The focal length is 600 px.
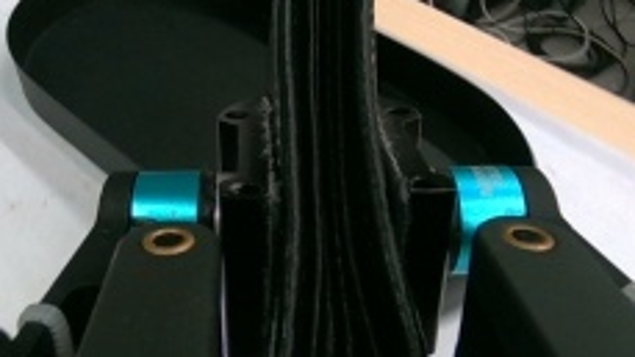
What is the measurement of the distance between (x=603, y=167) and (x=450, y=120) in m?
0.080

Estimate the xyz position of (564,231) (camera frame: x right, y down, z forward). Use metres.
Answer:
(0.032, 0.007, 0.081)

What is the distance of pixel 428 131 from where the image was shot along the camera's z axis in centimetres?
31.4

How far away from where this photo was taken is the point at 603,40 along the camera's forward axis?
1560 mm

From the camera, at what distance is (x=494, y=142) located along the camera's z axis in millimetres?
296

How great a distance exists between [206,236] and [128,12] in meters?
0.333

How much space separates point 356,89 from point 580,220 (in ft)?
0.773

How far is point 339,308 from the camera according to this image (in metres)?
0.087

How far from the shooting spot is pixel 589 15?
1.637 metres

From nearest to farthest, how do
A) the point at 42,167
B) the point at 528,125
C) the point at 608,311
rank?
the point at 608,311
the point at 42,167
the point at 528,125

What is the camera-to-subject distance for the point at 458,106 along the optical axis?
12.24 inches

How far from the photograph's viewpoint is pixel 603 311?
66 millimetres

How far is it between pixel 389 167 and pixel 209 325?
0.040 metres

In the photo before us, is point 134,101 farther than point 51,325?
Yes

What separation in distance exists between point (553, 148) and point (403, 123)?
24.6 cm

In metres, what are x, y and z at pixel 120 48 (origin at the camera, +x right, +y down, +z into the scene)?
(-0.116, -0.077, 0.347)

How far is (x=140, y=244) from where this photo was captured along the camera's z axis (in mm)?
75

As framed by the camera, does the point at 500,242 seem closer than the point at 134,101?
Yes

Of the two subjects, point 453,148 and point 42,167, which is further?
point 453,148

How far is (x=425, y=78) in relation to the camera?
0.319m

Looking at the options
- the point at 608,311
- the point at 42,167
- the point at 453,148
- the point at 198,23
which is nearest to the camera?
the point at 608,311

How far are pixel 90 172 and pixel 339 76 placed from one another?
22.3cm

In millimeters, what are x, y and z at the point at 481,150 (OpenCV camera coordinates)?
(79, -13, 301)
